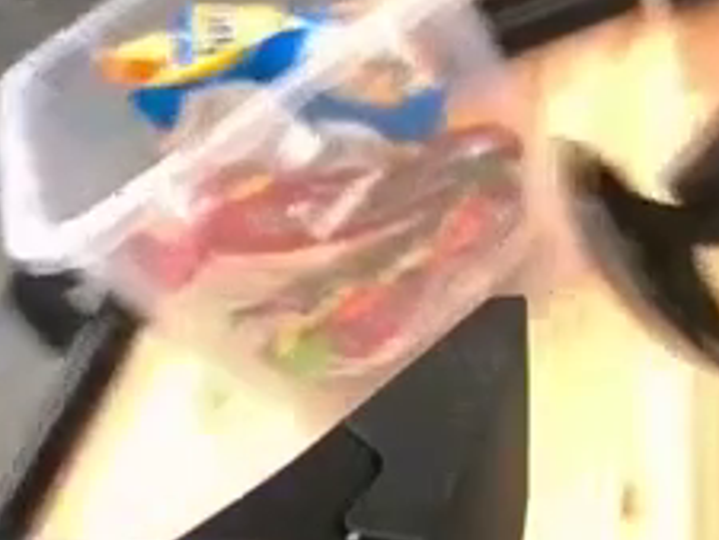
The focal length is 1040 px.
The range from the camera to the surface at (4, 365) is 287.3 cm.
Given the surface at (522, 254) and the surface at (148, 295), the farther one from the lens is the surface at (522, 254).
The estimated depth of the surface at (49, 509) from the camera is 53.3 cm.
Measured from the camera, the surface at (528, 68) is 59.0 cm away.
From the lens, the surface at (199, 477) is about 48.4 cm away.
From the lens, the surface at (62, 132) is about 50.3 cm away.
